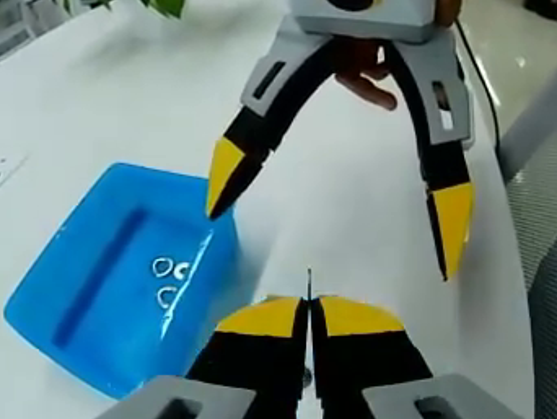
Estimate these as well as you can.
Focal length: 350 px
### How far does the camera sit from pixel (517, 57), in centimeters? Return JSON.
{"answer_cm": 238.9}

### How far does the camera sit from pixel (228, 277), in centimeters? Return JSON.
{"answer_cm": 25.9}

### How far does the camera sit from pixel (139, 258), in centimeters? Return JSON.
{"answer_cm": 27.0}

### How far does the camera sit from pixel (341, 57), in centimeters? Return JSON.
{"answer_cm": 19.1}

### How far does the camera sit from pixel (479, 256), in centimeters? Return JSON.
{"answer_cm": 24.9}

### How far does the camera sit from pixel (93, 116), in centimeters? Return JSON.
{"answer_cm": 43.4}

